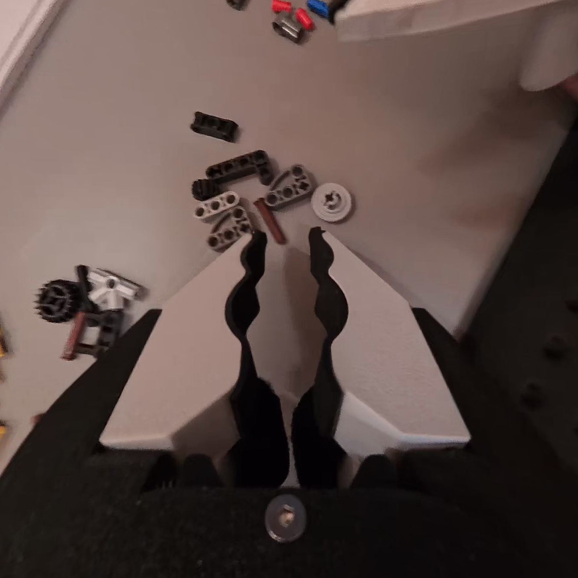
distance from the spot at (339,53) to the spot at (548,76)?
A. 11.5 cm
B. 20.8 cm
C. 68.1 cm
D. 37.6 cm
A
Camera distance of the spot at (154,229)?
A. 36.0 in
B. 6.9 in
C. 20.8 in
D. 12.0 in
B
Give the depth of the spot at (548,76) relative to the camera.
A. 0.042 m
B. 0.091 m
B
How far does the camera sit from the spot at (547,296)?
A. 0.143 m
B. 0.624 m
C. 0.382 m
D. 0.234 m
A
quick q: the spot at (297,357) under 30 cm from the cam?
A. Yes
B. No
A
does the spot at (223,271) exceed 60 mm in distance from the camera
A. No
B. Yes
B
